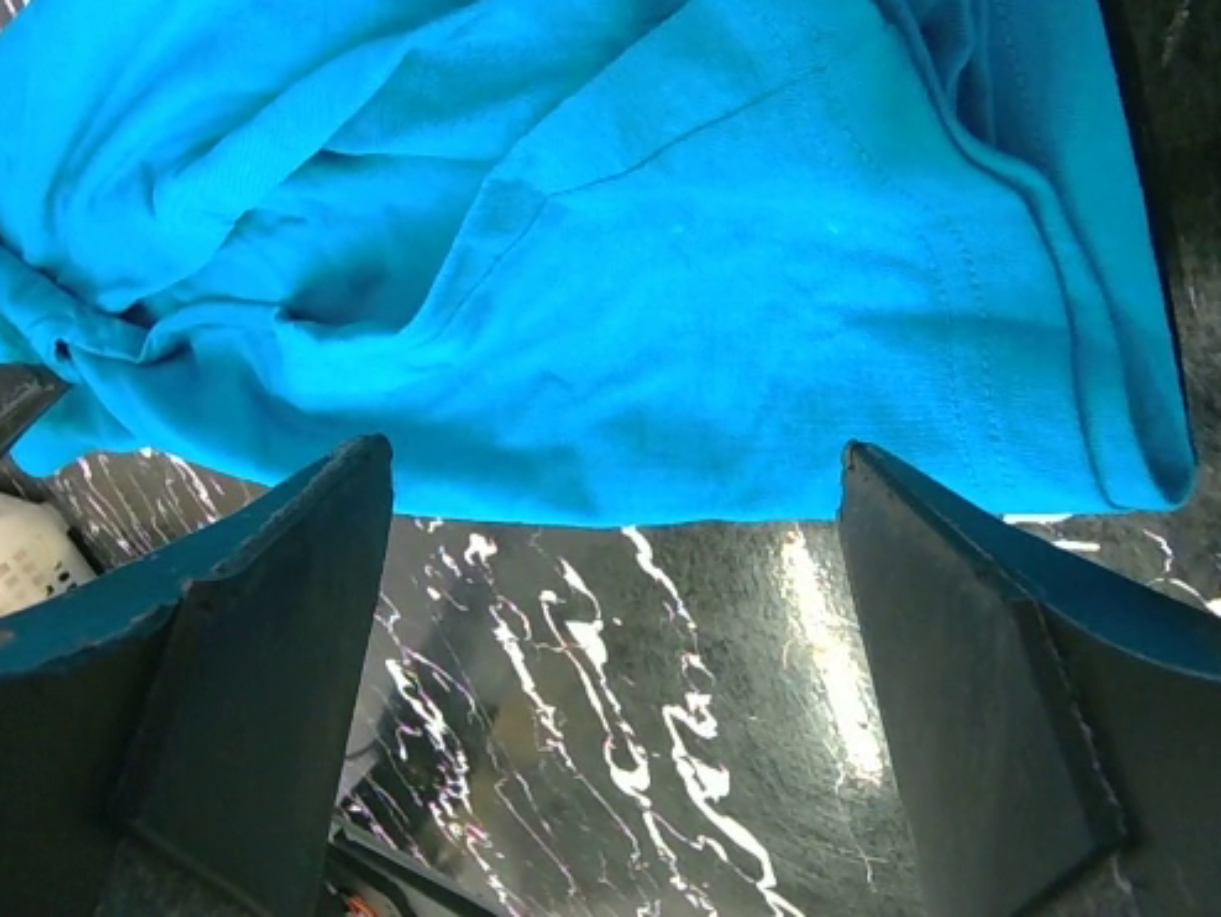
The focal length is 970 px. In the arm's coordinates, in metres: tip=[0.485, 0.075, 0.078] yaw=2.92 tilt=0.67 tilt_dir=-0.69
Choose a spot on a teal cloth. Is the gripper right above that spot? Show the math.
Teal cloth: at (606, 119)
Going straight down, the gripper lands at: (769, 310)
Gap right in the image: about -0.026 m
Gap up in the image: about 0.037 m
Image right, in the arm's axes = (cos(yaw), sin(yaw)) = (cos(2.92), sin(2.92)) = (-0.976, 0.220)
Image up, in the arm's axes = (-sin(yaw), cos(yaw)) = (-0.220, -0.976)
Move = gap right * image right + gap up * image up = -0.026 * (-0.976, 0.220) + 0.037 * (-0.220, -0.976) = (0.017, -0.042) m
Goal = tip + move = (0.485, 0.075) + (0.017, -0.042) = (0.502, 0.033) m
Length of the move = sqrt(0.017^2 + (-0.042)^2) = 0.045 m
Lined up (within 0.02 m)? 0.045 >= 0.02, so no
